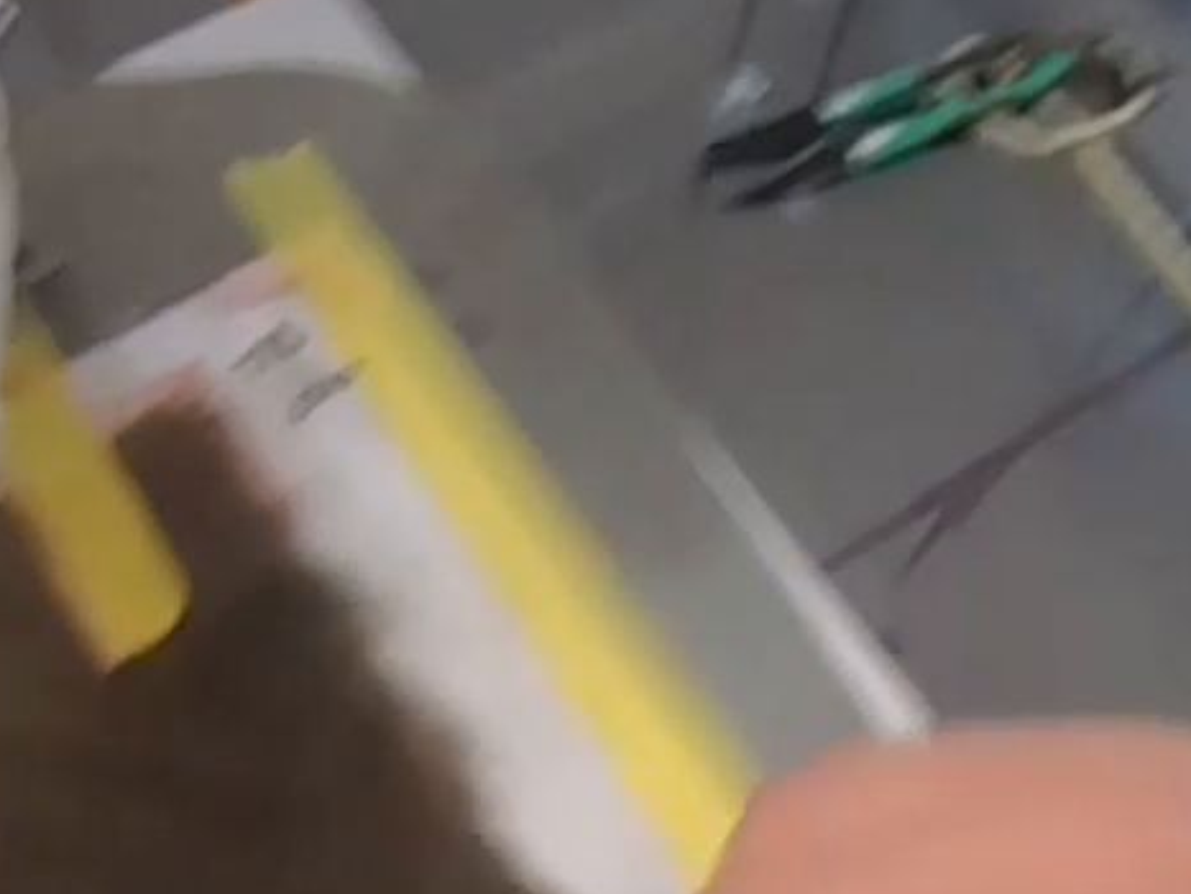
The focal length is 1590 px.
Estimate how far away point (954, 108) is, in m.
0.424
